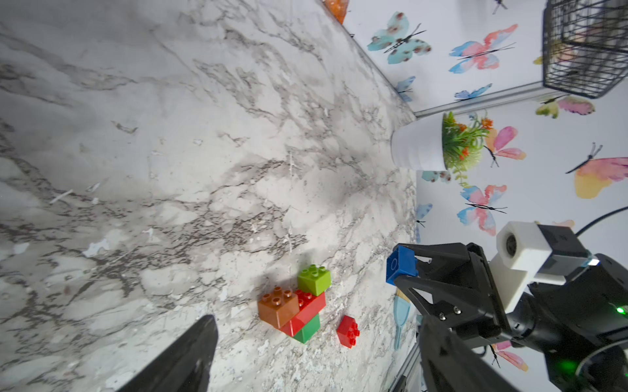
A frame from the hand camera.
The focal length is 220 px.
### Work out how much the end effector should move sideways and vertically to point at the square red brick located at <348, 330>. Use cm. Format: JSON Count right and up as positive.
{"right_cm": 5.2, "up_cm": -25.2}

### After going 5 centimeters forward, am I still short of the dark green brick located at <307, 330>? Format: JSON
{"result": true}

### How far is the fingertip position from the blue brick located at <400, 264> (cm)? Format: JSON
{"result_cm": 15.5}

### In a straight line, how far is the orange brick located at <277, 306> from the fingertips (cm)? Format: JSON
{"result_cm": 14.8}

### how far is the dark green brick located at <307, 330> off the gripper centerline, left or right (cm)? Format: JSON Count right as positive.
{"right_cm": -1.1}

### Tell me the along-axis distance from the gripper's tips to the lime green brick located at <314, 278>. Use cm. Format: JSON
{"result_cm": 14.1}

